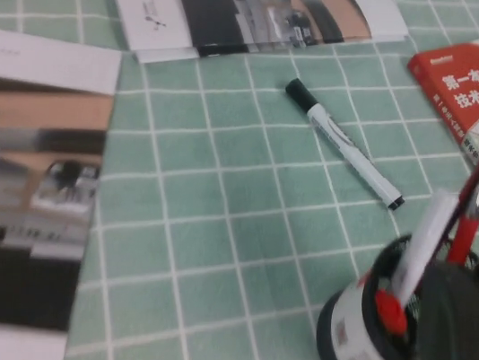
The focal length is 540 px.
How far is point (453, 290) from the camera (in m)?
0.10
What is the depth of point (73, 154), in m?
0.42
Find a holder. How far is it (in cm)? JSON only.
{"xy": [359, 342], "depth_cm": 33.3}
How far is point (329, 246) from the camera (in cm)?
43.7
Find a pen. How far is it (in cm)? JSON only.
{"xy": [344, 144], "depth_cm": 48.4}
